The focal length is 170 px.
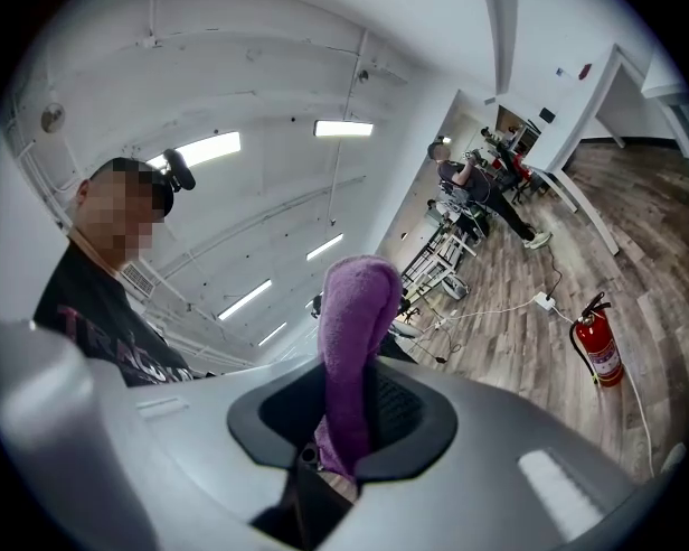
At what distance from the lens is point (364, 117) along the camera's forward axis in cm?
240.2

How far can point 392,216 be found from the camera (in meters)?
4.387

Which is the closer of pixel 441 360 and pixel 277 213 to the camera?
pixel 441 360

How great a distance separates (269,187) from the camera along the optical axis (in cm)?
243.7

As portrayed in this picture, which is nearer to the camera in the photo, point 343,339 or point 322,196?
point 343,339

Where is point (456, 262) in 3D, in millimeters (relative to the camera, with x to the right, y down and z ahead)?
(3018, -338, 4056)

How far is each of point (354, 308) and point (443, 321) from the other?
2886 mm

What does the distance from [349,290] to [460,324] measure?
2.440 m

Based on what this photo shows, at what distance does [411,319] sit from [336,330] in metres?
4.639

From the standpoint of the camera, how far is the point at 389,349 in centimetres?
148.1

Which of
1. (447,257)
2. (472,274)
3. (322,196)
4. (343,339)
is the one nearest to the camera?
(343,339)

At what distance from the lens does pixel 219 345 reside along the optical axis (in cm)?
420.3

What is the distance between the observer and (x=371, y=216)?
4867 millimetres

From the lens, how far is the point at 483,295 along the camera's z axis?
6.035 feet

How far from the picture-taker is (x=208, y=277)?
281.3 centimetres

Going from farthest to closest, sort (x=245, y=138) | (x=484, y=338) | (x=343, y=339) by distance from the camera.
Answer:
(x=245, y=138) → (x=484, y=338) → (x=343, y=339)

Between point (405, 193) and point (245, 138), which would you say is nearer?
point (245, 138)

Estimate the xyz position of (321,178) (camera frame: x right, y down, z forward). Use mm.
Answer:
(-472, -1966, 3155)

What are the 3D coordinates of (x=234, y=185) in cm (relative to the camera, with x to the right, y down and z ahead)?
(-154.7, -125.3, 196.9)

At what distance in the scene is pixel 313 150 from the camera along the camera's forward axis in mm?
2496

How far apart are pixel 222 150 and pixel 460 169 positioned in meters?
2.383

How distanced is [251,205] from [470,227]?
460.1 cm

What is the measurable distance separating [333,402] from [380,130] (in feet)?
14.585
